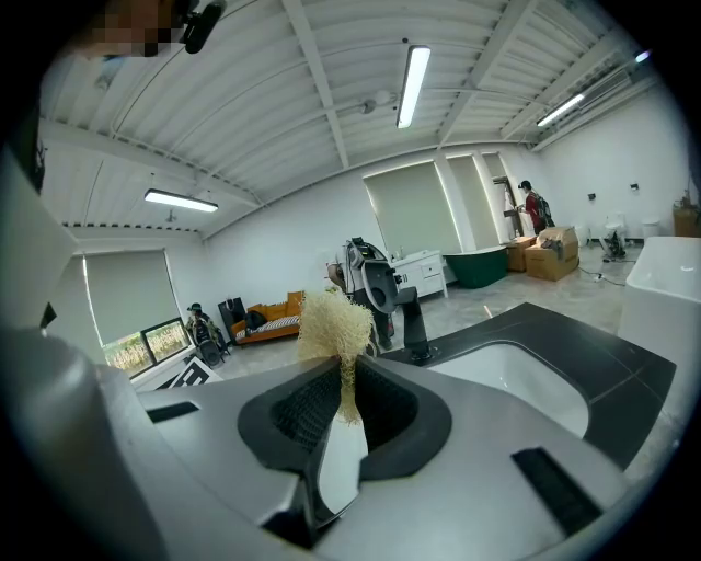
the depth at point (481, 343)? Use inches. That's 13.3 inches.
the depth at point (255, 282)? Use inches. That's 129.3 inches.
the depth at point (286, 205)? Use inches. That's 119.9 inches.
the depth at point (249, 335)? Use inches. That's 107.9 inches.
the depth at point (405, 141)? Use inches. That's 97.7 inches.
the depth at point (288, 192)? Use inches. That's 112.9 inches.
